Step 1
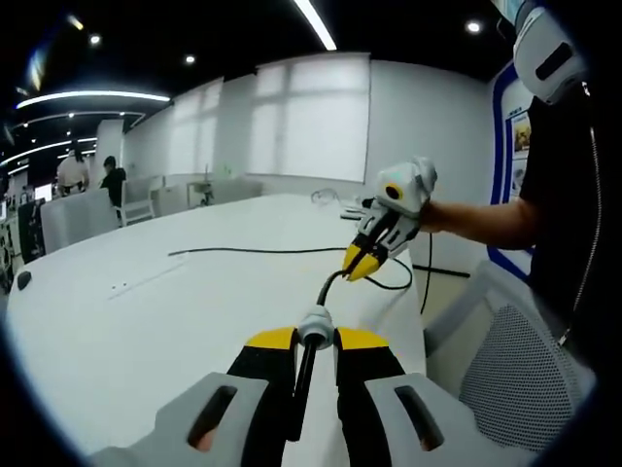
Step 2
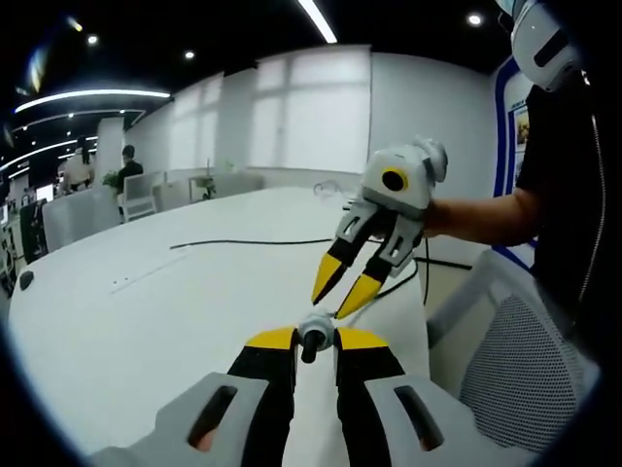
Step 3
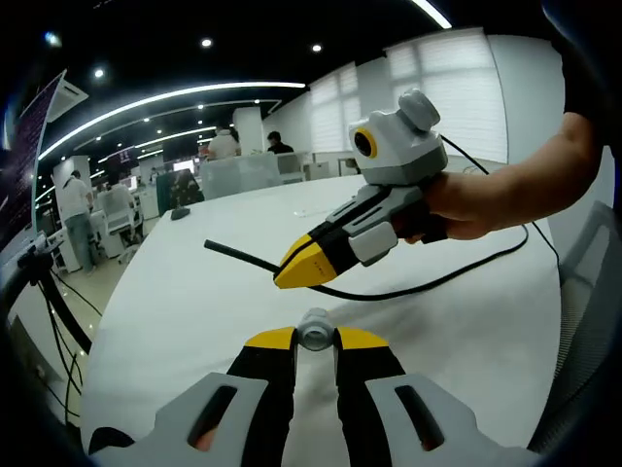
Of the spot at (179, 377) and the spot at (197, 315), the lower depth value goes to the spot at (179, 377).
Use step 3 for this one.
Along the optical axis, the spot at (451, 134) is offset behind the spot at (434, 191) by 182.2cm.
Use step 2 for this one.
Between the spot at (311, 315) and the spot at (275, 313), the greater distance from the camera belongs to the spot at (275, 313).
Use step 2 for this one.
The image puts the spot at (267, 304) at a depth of 34.4cm.
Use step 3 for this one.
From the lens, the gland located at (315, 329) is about 11.1cm away.
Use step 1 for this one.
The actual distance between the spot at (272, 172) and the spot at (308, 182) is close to 55.6cm.
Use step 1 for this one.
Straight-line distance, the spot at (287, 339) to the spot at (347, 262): 21.0cm.
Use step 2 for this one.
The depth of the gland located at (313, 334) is 10.8cm.
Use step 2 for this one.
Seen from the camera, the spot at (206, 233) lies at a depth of 65.0cm.
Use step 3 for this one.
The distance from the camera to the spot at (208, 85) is 305.2cm.
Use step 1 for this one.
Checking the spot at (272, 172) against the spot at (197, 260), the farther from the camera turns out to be the spot at (272, 172).
